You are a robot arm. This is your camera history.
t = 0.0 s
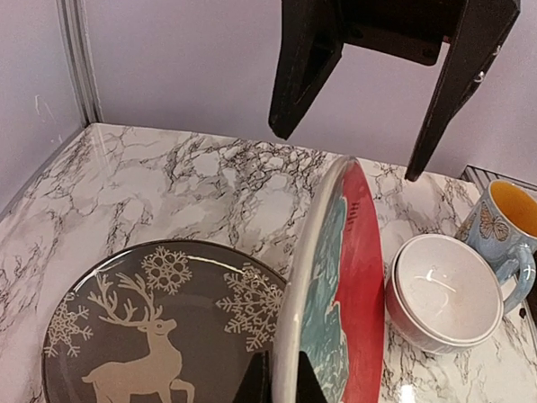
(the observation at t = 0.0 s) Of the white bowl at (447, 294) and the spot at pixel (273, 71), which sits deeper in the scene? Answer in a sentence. The spot at pixel (273, 71) sits farther back.
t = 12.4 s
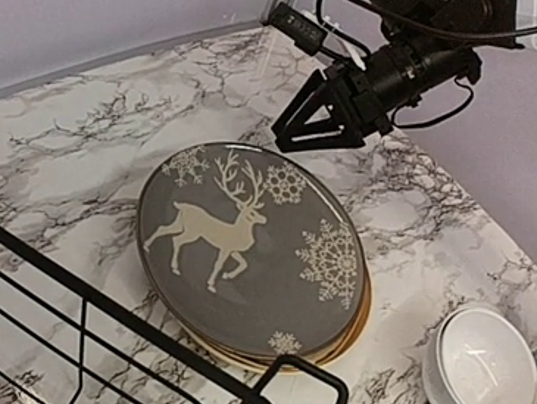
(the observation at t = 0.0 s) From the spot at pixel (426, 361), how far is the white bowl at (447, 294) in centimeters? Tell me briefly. Somewhere around 7.1 cm.
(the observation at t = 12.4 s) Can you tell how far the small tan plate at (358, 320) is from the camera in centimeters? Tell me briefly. 42.1 cm from the camera.
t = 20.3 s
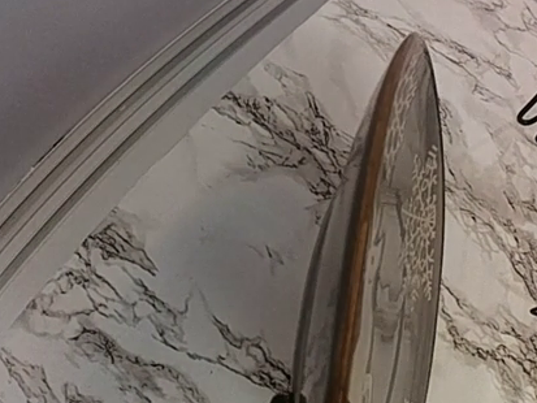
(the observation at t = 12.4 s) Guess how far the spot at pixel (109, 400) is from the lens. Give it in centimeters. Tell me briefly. 34.2 cm or so.
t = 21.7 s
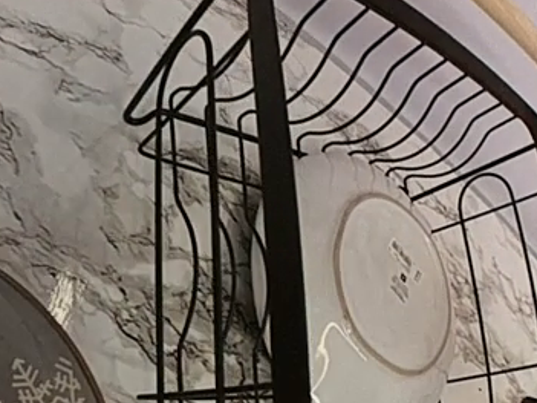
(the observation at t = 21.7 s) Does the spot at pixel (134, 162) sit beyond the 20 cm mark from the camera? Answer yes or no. yes
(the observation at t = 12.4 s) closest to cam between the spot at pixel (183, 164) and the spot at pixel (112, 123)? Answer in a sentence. It looks like the spot at pixel (183, 164) is nearer.
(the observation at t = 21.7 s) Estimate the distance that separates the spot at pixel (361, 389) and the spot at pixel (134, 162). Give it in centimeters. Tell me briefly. ~19.6 cm
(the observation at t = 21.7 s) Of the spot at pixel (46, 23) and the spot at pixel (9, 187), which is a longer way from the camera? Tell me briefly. Probably the spot at pixel (46, 23).
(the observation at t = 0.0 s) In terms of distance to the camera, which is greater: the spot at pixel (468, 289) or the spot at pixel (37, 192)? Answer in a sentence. I think the spot at pixel (37, 192).
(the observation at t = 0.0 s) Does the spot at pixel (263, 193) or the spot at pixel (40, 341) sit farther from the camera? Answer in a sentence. The spot at pixel (263, 193) sits farther back.
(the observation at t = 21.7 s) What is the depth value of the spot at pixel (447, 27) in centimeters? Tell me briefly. 48.1 cm or so.
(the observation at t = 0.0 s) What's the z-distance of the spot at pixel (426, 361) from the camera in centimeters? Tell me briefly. Looks like 23.3 cm.
